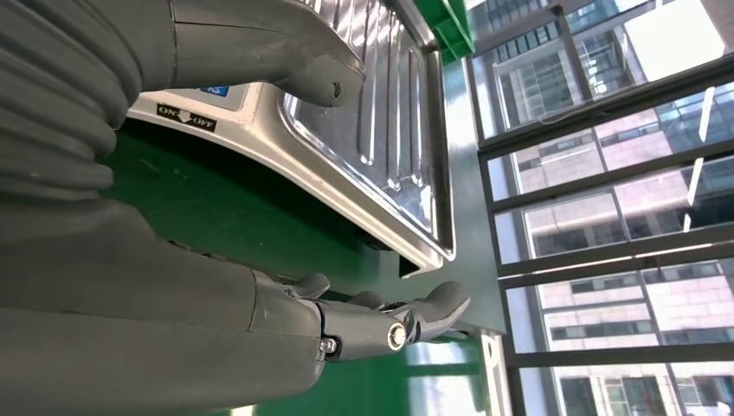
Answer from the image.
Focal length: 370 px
[request] How far off is the point at <454, 48> from whoever took this picture? In centimetres, please. Format: JSON
[reply] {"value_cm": 59.5}
[request] Looking at this photo, what's the depth of the tray @ <380, 129>? In centimetres, please. Format: JSON
[reply] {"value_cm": 34.0}
[request] Camera-wise, the point at <428, 144> or the point at <301, 176>, which is closer? Format: JSON
[reply] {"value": "point at <301, 176>"}
